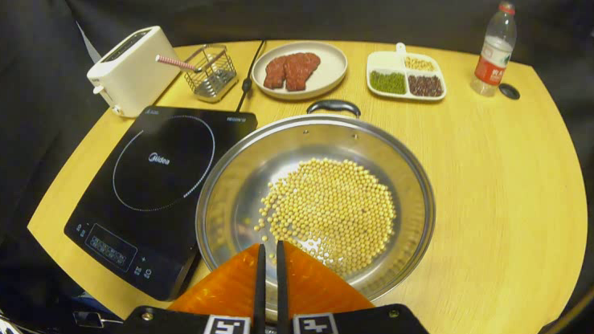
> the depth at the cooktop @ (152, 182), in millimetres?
I'd say 350 mm.
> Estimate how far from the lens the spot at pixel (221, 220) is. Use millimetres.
307 mm, roughly.
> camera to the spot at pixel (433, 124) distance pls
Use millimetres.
The camera is 421 mm from the spot at pixel (433, 124).
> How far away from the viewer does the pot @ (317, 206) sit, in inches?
13.0 in from the camera.
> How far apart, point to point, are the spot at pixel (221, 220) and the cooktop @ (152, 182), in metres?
approx 0.140 m
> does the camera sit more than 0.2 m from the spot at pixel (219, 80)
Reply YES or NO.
YES.
